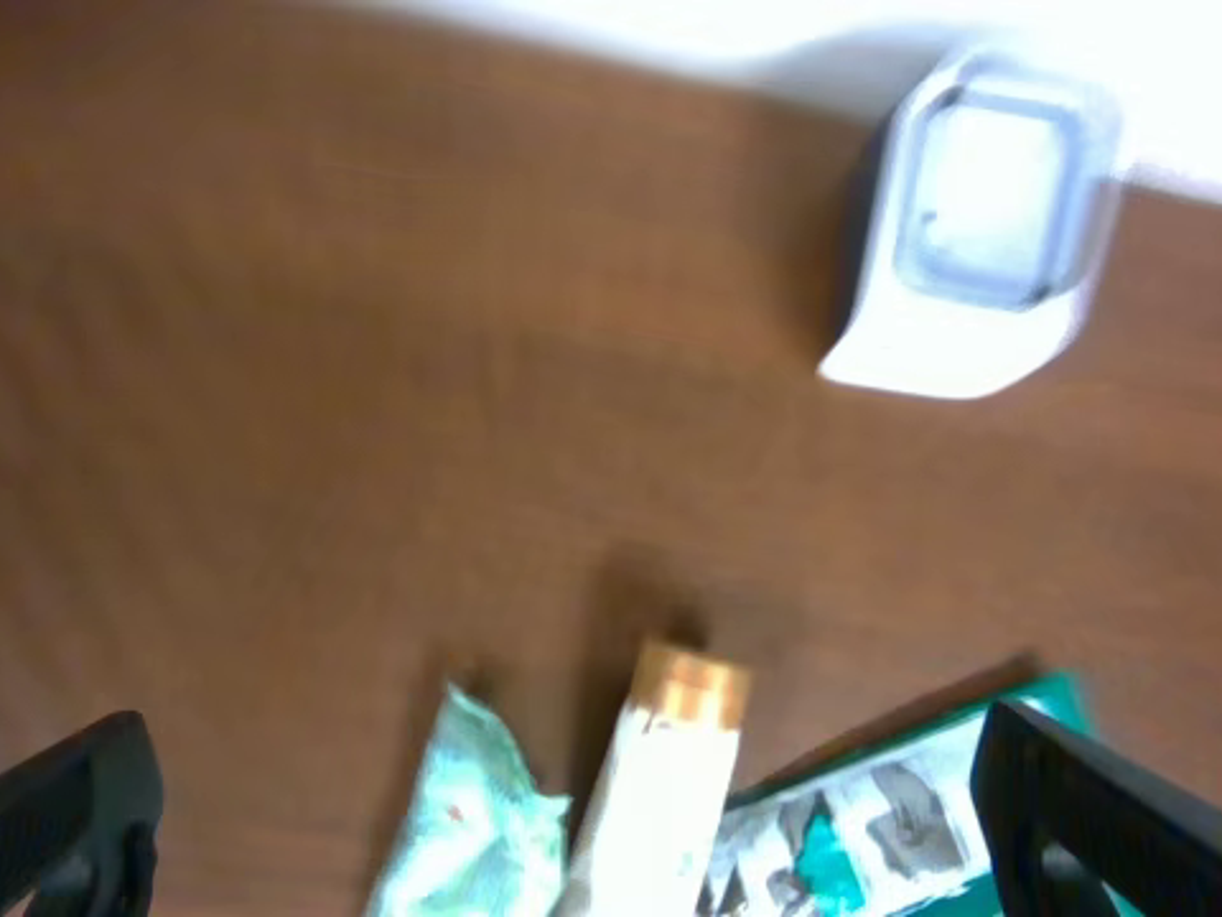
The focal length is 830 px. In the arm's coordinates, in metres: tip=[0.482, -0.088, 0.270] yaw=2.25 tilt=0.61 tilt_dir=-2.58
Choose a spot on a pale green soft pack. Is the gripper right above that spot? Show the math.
Pale green soft pack: at (477, 857)
Where the gripper would land: (513, 625)
Offset right in the picture ≈ -0.013 m
Offset up in the picture ≈ -0.092 m
Picture right, in the arm's axes = (cos(yaw), sin(yaw)) = (cos(2.25), sin(2.25)) = (-0.628, 0.778)
Picture up, in the arm's axes = (-sin(yaw), cos(yaw)) = (-0.778, -0.628)
Move = offset right × picture right + offset up × picture up = -0.013 × (-0.628, 0.778) + (-0.092) × (-0.778, -0.628) = (0.080, 0.048) m
New position = tip + move = (0.482, -0.088) + (0.080, 0.048) = (0.562, -0.040) m
Length of the move = √(0.080² + 0.048²) = 0.093 m
Lined up (within 0.02 m)? 0.093 ≥ 0.02, so no
